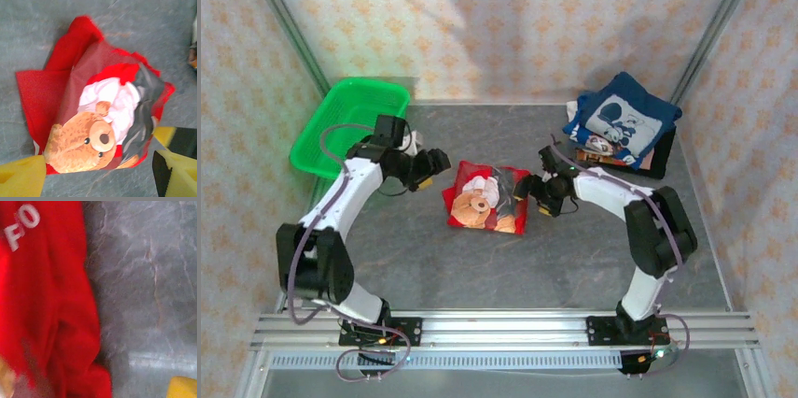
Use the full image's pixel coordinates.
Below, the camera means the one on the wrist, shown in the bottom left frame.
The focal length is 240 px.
- Compute the distance along the gripper's forward axis from the finger tips to the folded red t-shirt at 49,307. Use millimetres. Roughly is fine. Leave out the unit.
= 19
- What's the sideways correction so the jaws line up with the folded red t-shirt at 49,307? Use millimetres. Roughly is fine. Leave out the unit. Positive means left.
= 9
- Robot, how far up or down in your own frame do you need to shift to line up with the folded red t-shirt at 49,307? Use millimetres. Roughly is fine. Leave out the unit. Positive means up.
= 26
